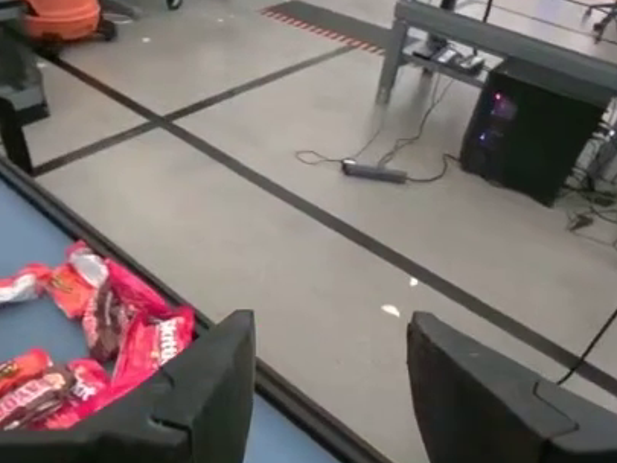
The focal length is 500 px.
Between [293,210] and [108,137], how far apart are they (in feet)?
3.12

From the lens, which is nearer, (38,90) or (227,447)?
(227,447)

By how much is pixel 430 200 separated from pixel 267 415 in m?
1.87

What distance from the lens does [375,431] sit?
4.314 ft

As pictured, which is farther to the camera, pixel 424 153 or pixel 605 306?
pixel 424 153

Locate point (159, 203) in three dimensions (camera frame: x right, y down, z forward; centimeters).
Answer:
(-58.9, -11.0, 192.1)

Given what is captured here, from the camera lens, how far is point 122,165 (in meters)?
2.08

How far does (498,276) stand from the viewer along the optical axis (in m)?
1.86

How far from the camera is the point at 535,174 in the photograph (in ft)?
7.35

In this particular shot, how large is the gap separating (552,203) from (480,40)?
0.83 m

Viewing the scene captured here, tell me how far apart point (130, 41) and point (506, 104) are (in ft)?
7.41

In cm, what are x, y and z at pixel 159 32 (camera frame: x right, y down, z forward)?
(-98.3, -130.3, 322.0)

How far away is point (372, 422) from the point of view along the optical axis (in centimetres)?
133.3

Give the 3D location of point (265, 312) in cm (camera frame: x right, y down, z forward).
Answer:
(-13.9, 26.3, 157.6)

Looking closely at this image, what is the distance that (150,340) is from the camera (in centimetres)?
43.2

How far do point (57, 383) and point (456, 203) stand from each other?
1.99 m

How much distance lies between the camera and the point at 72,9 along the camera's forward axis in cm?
276.1

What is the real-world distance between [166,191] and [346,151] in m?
0.89

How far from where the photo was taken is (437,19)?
8.033 feet

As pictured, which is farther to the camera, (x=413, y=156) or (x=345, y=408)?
(x=413, y=156)

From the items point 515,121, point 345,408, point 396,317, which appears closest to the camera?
point 345,408

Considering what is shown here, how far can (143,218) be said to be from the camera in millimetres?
1847

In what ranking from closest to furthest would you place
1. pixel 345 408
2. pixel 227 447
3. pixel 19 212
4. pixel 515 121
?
pixel 227 447
pixel 19 212
pixel 345 408
pixel 515 121
